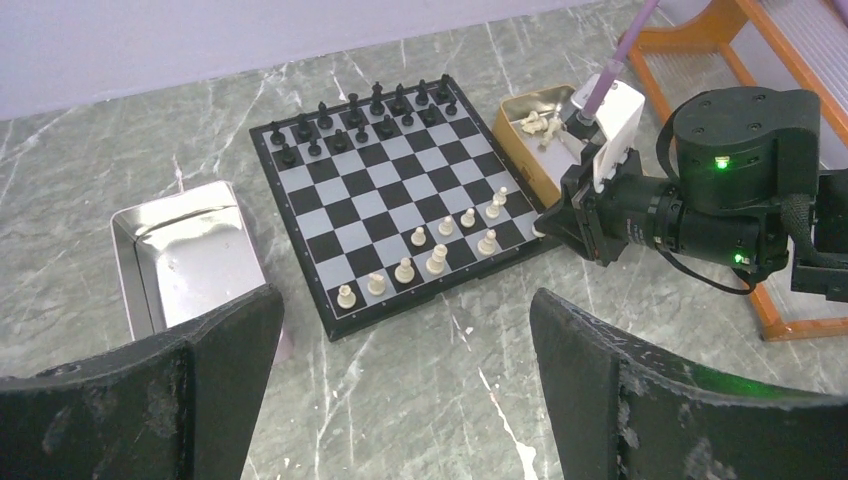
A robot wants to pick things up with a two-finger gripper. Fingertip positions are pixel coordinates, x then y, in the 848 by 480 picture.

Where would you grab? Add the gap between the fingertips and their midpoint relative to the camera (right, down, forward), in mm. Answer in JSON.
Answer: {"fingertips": [[106, 229], [157, 244]], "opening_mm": 58, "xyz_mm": [-296, -6, 435]}

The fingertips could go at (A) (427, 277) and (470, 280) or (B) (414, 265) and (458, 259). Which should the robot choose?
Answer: B

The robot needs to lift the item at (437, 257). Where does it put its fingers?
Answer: [[415, 257], [458, 263]]

